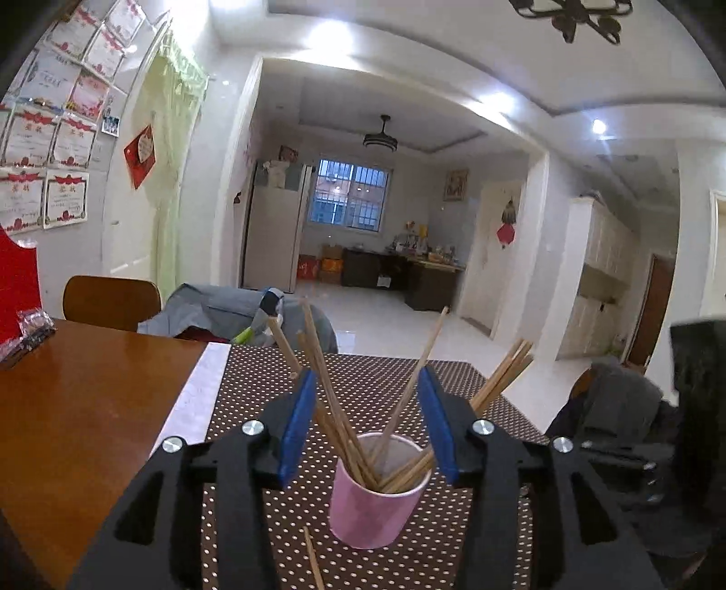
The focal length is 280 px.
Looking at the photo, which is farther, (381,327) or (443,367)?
(381,327)

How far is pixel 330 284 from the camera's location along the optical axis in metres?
4.59

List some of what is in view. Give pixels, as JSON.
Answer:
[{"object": "pink cup", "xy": [376, 490]}]

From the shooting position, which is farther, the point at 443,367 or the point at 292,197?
the point at 292,197

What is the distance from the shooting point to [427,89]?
190.1 centimetres

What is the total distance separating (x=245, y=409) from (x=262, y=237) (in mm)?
3354

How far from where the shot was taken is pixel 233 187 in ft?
6.58

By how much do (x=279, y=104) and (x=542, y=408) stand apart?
434.3 cm

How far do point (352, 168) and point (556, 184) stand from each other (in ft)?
10.69

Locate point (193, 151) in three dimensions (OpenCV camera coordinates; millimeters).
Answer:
(-1322, -1178, 1619)

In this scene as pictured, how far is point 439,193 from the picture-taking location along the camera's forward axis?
15.263ft

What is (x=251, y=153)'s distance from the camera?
2583 millimetres

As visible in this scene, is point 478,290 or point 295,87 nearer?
point 295,87

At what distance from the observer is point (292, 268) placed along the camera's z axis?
359.7cm

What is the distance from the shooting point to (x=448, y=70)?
5.409ft

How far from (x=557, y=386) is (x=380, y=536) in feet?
9.10

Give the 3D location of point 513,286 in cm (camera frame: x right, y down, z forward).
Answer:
(176.1, -20.5, 297.5)

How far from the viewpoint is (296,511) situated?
0.23 metres
